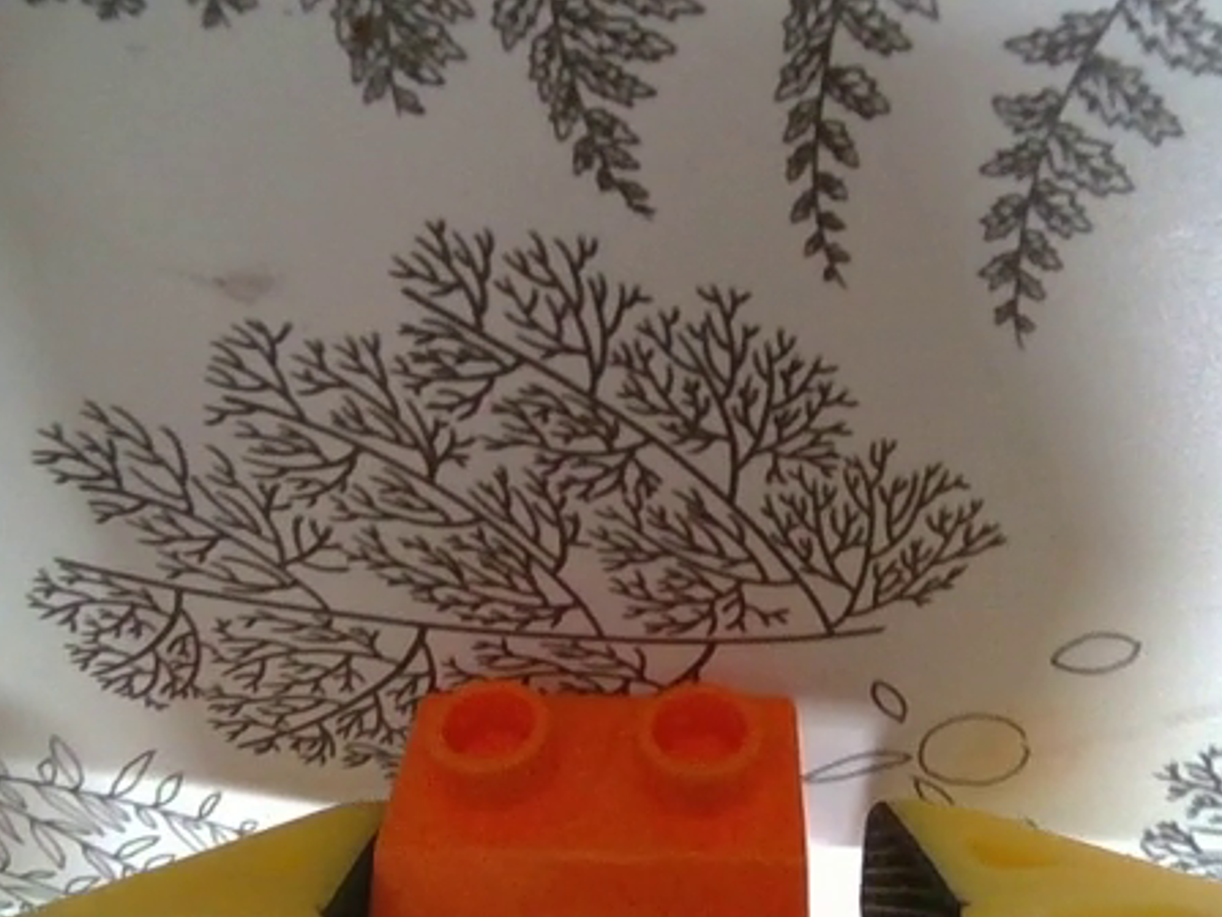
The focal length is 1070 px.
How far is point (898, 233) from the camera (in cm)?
6.5
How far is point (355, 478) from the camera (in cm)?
7.9
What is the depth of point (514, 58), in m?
0.061
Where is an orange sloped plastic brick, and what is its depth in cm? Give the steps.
Position in the image: (593, 880)
Endpoints: (372, 897), (806, 897)
Apparent size = 806 - 372 = 434 px
Physical size ~ 3.1 cm
Depth = focal length * physical size / apparent size = 1070 * 3.1 / 434 = 7.6 cm
